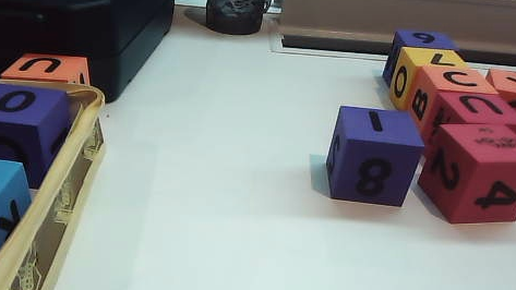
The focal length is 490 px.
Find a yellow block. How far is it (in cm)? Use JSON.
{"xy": [411, 57], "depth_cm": 45.7}
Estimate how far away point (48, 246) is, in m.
0.28
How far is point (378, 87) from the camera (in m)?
0.52
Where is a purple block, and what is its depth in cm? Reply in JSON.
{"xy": [375, 152], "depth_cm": 33.1}
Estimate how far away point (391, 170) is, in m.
0.34
